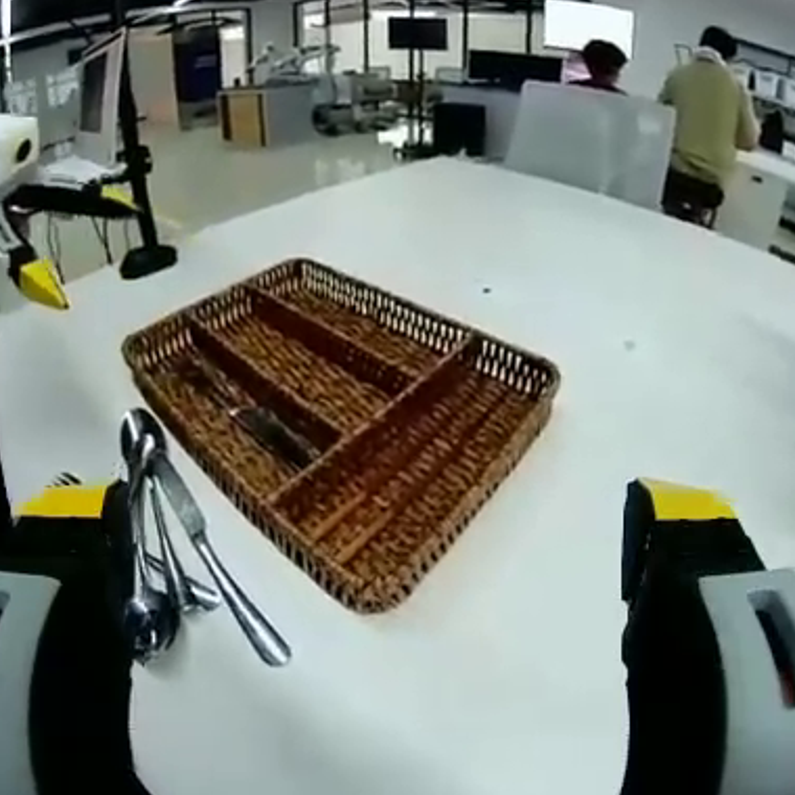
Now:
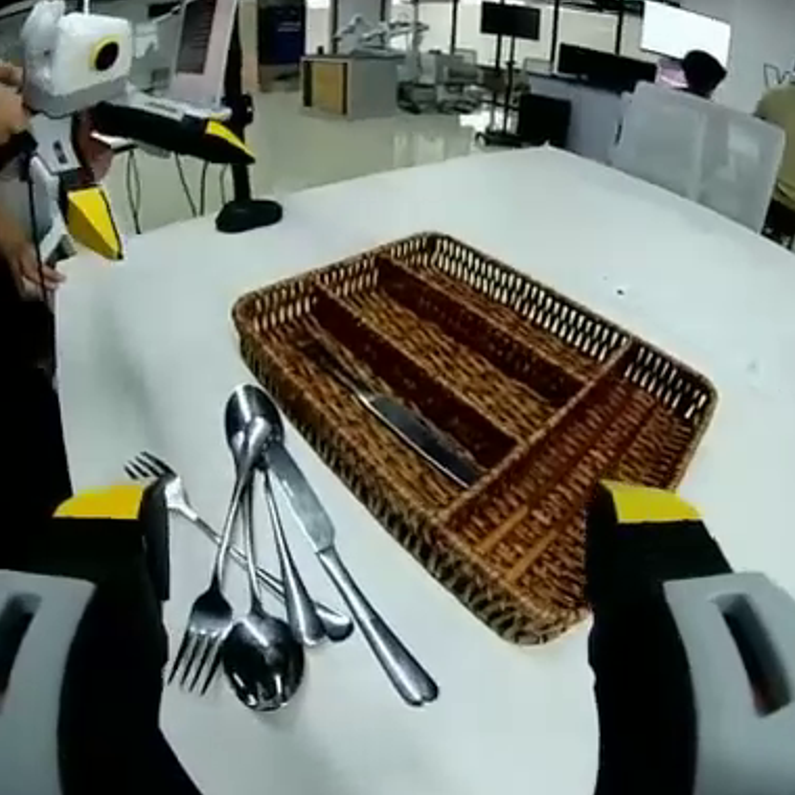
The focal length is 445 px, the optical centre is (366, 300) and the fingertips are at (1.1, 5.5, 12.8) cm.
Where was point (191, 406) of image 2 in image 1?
[99, 429]
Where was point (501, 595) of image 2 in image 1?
[334, 569]
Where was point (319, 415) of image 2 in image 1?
[190, 429]
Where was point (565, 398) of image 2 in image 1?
[398, 394]
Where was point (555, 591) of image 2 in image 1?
[393, 565]
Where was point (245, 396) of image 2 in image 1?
[133, 418]
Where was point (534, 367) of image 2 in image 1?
[378, 369]
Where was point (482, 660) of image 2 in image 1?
[329, 627]
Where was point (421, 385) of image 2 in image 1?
[271, 395]
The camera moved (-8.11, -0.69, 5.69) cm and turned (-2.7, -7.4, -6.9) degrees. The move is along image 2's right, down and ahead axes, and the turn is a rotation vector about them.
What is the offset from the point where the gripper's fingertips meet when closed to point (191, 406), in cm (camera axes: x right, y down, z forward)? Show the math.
Same point in image 1: (99, 429)
Lens distortion: too large to triangulate
Estimated depth ≈ 33.8 cm
Right of the camera ≈ -14.5 cm
Down from the camera ≈ 8.8 cm
From the fingertips = (right, down, depth) - fingertips = (-14.5, 8.8, 33.8) - (1.1, 5.5, 12.8) = (-15.6, 3.3, 21.0) cm
Between the fingers? no
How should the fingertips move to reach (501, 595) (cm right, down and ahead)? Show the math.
Same point in image 1: (334, 569)
Lens distortion: too large to triangulate
Estimated depth ≈ 17.6 cm
Right of the camera ≈ 6.6 cm
Down from the camera ≈ 14.5 cm
From the fingertips = (right, down, depth) - fingertips = (6.6, 14.5, 17.6) - (1.1, 5.5, 12.8) = (5.5, 9.0, 4.8) cm
Between the fingers? no
